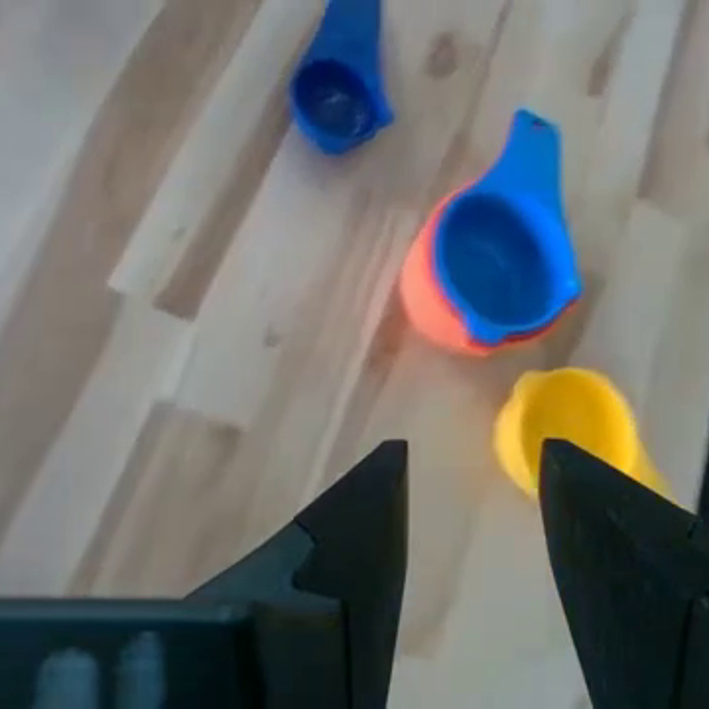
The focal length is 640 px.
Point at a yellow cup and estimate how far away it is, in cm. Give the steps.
Position in the image: (566, 404)
Endpoints: (495, 430), (636, 434)
Apparent size = √((636 − 495)² + (434 − 430)²) = 141 px
Real size ≈ 7.5 cm
Depth = focal length × real size ÷ apparent size = 640 × 7.5 ÷ 141 = 34.0 cm
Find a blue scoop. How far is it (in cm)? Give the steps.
Position in the image: (343, 111)
Endpoints: (292, 82), (378, 71)
Apparent size = √((378 − 292)² + (82 − 71)²) = 87 px
Real size ≈ 5.0 cm
Depth = focal length × real size ÷ apparent size = 640 × 5.0 ÷ 87 = 36.8 cm
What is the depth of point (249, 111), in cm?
35.2
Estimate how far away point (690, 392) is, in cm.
41.7
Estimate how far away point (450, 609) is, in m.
0.334
